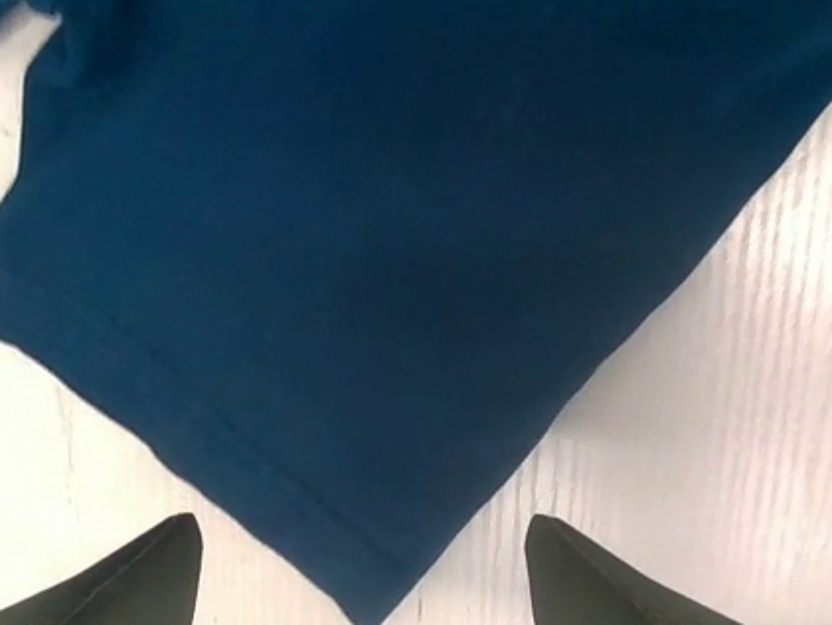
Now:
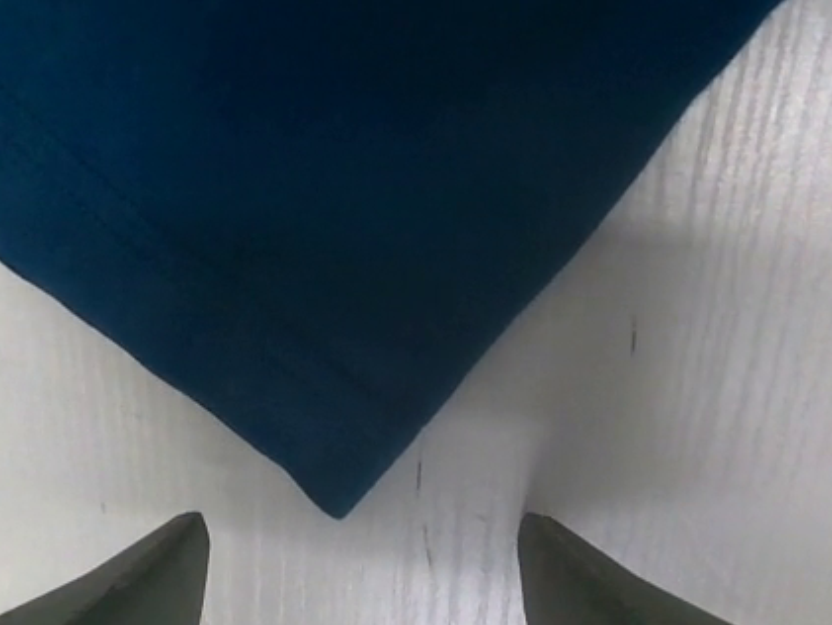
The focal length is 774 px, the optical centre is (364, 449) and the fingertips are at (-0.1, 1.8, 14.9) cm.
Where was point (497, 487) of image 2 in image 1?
[472, 614]
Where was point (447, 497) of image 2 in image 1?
[439, 621]
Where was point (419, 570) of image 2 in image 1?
out of view
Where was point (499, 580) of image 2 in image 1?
out of view
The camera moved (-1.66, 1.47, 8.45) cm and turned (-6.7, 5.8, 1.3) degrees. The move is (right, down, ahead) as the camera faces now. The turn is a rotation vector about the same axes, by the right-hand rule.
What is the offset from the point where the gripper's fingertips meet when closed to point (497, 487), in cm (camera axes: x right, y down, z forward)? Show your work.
Same point in image 1: (472, 614)
Lens distortion: small
With the camera's turn undone = (472, 614) rotated by (6.7, -5.8, -1.3) degrees = (394, 519)
Parallax in x = 394 - 497 = -103 px
Pixels from centre = 394 - 364 = 30 px
Depth = (focal length * move right - pixels from centre * move ahead) / parallax = (774 * (-1.66) - 30 * 8.45) / (-103) = (-1284.84 - 253.5) / (-103) = -1538.34 / (-103) = 14.9 cm
Right of the camera = (x - centre x) * depth / focal length = (497 - 364) * 14.9 / 774 = 2.6 cm
Down from the camera = (y - centre y) * depth / focal length = (487 - 449) * 14.9 / 774 = 0.7 cm
From the fingertips = (right, down, depth) - fingertips = (2.6, 0.7, 14.9) - (-0.1, 1.8, 14.9) = (2.7, -1.1, 0.0) cm
Between the fingers? maybe
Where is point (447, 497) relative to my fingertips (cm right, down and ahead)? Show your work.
Same point in image 1: (439, 621)
Lens distortion: small
With the camera's turn undone = (439, 621) rotated by (6.7, -5.8, -1.3) degrees = (362, 527)
Parallax in x = 362 - 447 = -85 px
Pixels from centre = 362 - 364 = -2 px
Depth = (focal length * move right - pixels from centre * move ahead) / parallax = (774 * (-1.66) - (-2) * 8.45) / (-85) = (-1284.84 - (-16.9)) / (-85) = -1267.94 / (-85) = 14.9 cm
Right of the camera = (x - centre x) * depth / focal length = (447 - 364) * 14.9 / 774 = 1.6 cm
Down from the camera = (y - centre y) * depth / focal length = (497 - 449) * 14.9 / 774 = 0.9 cm
From the fingertips = (right, down, depth) - fingertips = (1.6, 0.9, 14.9) - (-0.1, 1.8, 14.9) = (1.7, -0.9, 0.0) cm
Between the fingers? maybe
